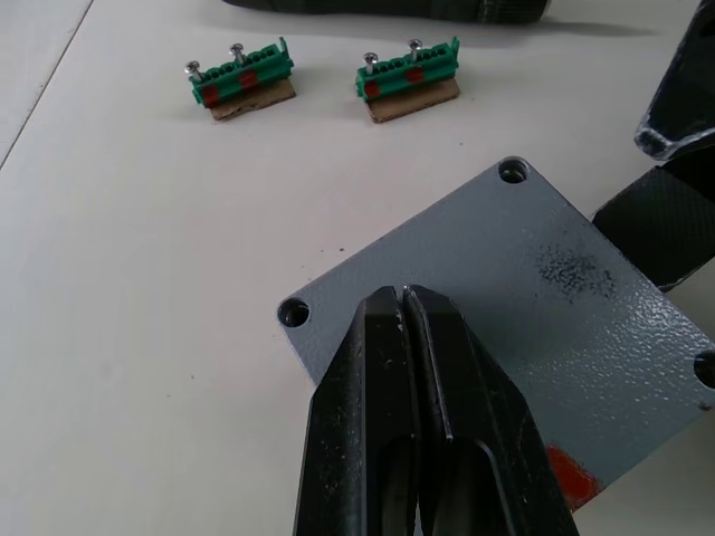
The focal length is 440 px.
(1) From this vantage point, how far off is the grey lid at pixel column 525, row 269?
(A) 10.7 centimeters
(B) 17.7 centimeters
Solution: (A)
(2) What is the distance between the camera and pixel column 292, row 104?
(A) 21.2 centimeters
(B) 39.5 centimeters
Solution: (A)
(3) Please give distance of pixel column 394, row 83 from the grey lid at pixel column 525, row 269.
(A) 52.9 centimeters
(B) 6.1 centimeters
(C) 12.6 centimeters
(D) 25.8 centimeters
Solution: (C)
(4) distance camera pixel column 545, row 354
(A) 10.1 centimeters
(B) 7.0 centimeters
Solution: (A)
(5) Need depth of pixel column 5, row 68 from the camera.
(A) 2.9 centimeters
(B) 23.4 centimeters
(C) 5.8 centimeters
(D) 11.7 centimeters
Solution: (B)
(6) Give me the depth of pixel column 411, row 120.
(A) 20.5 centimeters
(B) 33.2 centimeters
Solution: (A)
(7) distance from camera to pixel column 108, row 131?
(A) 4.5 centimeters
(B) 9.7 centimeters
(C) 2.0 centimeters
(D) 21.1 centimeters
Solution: (D)
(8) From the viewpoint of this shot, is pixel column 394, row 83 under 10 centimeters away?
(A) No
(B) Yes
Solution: (A)
